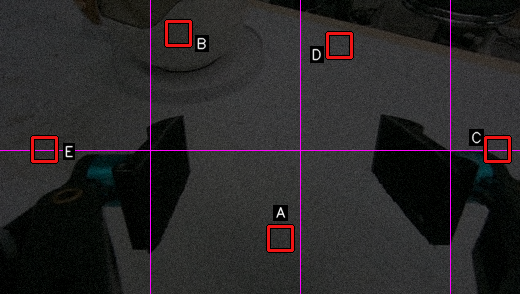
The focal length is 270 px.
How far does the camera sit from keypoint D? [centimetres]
33 cm
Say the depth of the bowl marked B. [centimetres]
21 cm
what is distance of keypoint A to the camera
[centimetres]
17 cm
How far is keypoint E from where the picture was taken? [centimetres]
21 cm
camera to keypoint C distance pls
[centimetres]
22 cm
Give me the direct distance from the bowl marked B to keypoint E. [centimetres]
14 cm
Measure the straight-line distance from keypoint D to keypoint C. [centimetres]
20 cm
